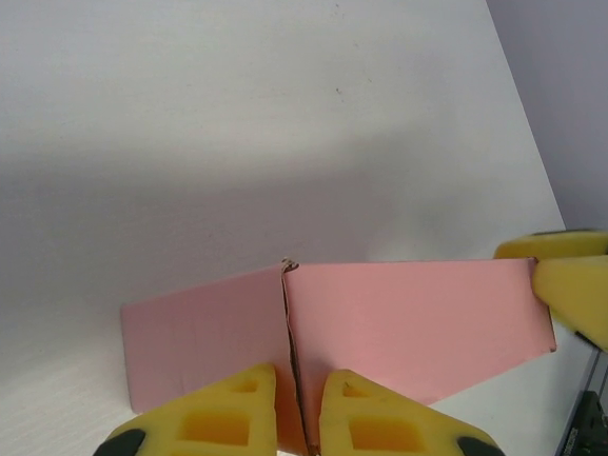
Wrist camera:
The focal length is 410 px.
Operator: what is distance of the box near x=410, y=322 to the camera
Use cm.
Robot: 11.9cm
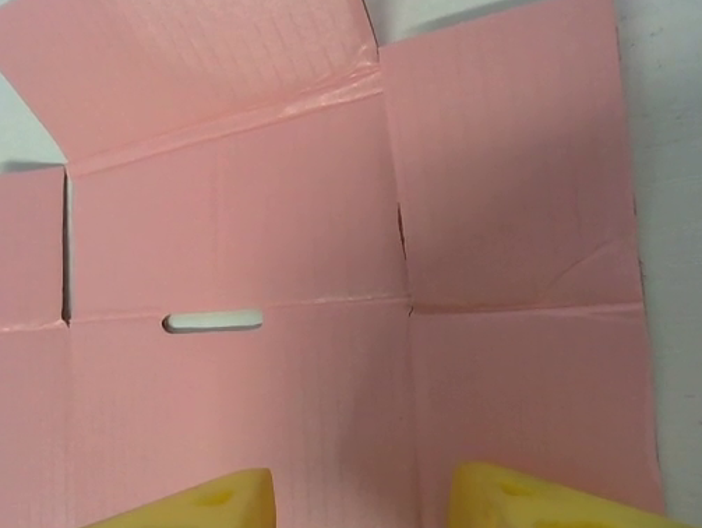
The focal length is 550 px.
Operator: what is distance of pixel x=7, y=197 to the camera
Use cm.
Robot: 15.8cm
